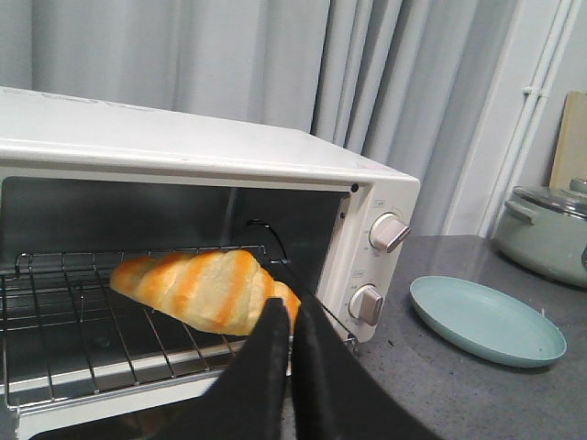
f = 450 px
camera depth of point (x=373, y=127): 81.7cm
point (x=304, y=309) observed depth: 10.3cm
measured distance point (x=304, y=309) to point (x=79, y=42): 53.4cm
